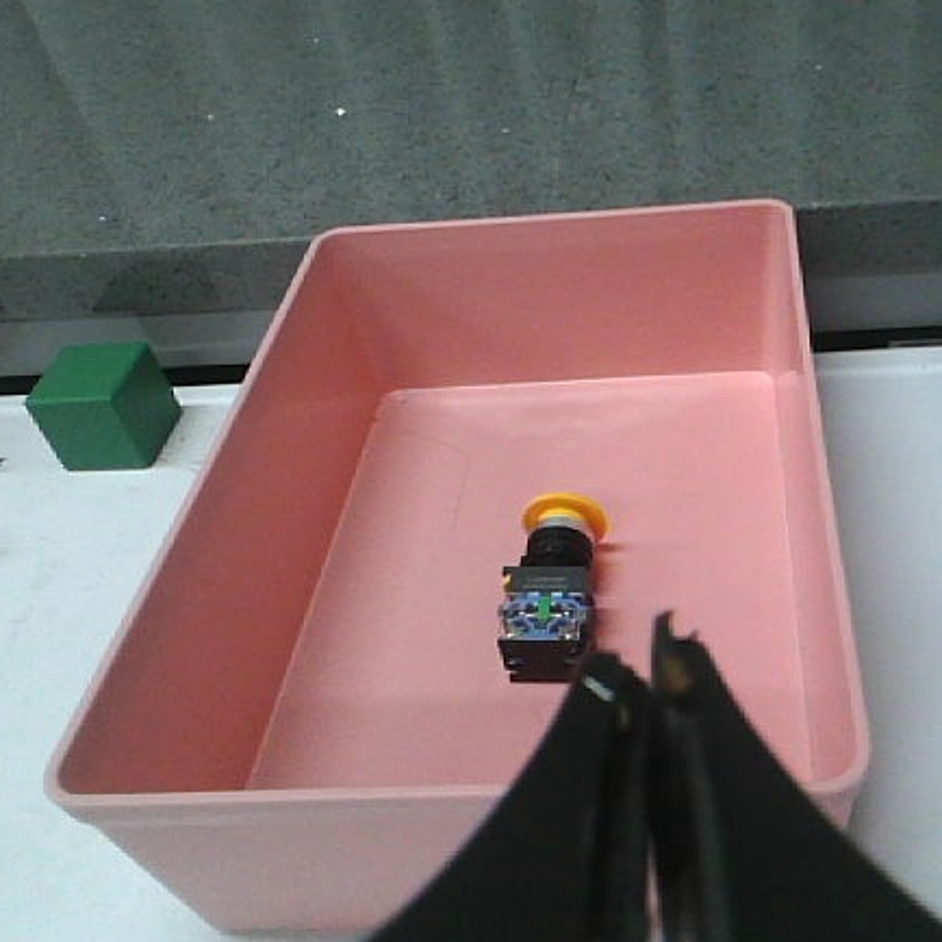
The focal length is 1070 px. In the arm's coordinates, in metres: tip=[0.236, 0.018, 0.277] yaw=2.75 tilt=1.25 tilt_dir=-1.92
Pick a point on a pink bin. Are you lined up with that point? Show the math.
Pink bin: pixel (298, 728)
Going straight down, the gripper lands: below the image
Offset right in the image: about -0.172 m
Offset up in the image: about 0.195 m
Image right, in the arm's axes = (cos(yaw), sin(yaw)) = (cos(2.75), sin(2.75)) = (-0.924, 0.382)
Image up, in the arm's axes = (-sin(yaw), cos(yaw)) = (-0.382, -0.924)
Move = offset right * image right + offset up * image up = -0.172 * (-0.924, 0.382) + 0.195 * (-0.382, -0.924) = (0.084, -0.246) m
New position = tip + move = (0.236, 0.018) + (0.084, -0.246) = (0.320, -0.228) m
Distance to move = sqrt(0.084^2 + (-0.246)^2) = 0.260 m
Lined up (within 0.02 m)? 0.260 >= 0.02, so no
